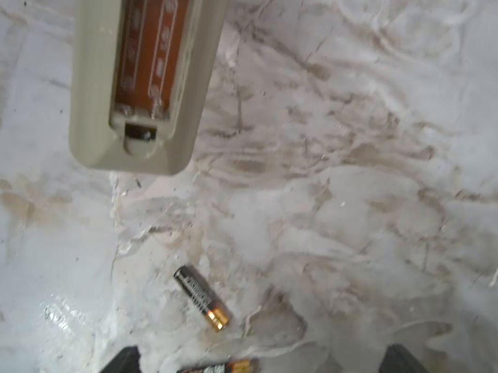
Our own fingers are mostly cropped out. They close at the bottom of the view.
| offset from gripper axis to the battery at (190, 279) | Left by 1.7 inches, down by 2.1 inches |
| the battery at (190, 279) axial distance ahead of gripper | 3.5 inches |
